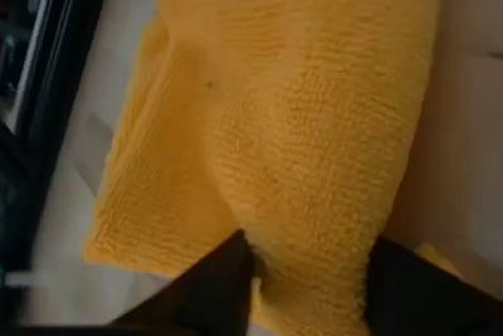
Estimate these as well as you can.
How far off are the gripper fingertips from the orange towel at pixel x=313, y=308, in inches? Approx. 0.7 inches.
